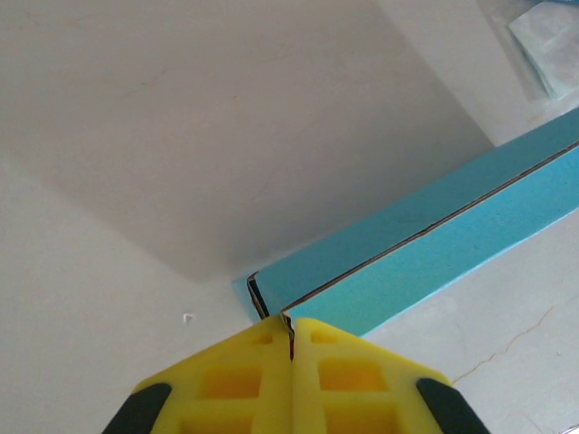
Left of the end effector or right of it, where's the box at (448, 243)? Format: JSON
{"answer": "right"}
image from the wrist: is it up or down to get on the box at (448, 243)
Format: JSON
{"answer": "up"}
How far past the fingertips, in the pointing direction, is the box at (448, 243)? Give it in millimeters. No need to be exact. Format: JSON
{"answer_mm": 21}
